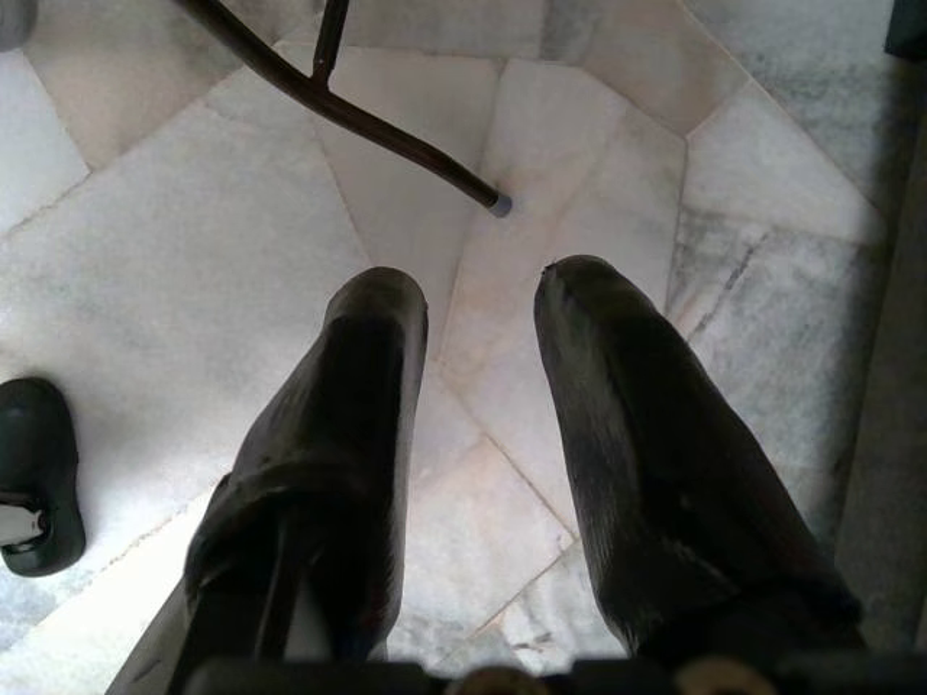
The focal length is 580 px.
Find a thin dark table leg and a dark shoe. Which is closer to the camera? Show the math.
Thin dark table leg: at (361, 115), depth ≈ 46.9 cm
Dark shoe: at (36, 471), depth ≈ 55.0 cm
Comparison: 46.9 < 55.0
Closer: thin dark table leg
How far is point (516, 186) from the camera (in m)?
0.654
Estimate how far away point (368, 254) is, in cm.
63.3
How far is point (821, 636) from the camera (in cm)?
7.3
